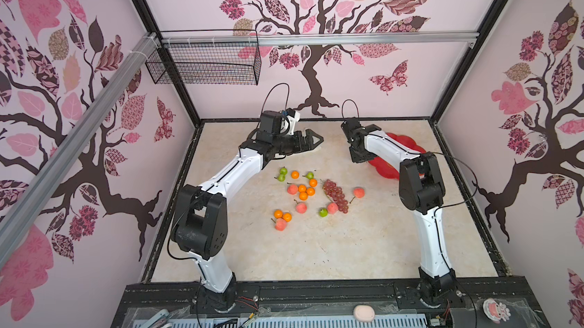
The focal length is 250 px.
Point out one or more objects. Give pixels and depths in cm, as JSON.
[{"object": "pink fake peach", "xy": [301, 207], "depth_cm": 90.6}, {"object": "pink fake peach", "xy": [280, 224], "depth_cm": 86.7}, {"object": "black wire basket", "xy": [169, 66], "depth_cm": 97.2}, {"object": "pink fake peach", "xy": [358, 192], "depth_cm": 94.5}]
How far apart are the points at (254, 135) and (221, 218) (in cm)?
29.0
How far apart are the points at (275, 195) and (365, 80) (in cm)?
64.1
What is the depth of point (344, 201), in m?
0.940
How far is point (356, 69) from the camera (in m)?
1.081
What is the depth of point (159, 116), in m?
0.979
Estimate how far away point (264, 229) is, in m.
0.902
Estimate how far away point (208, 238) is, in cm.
47.3
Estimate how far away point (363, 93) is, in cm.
118.4
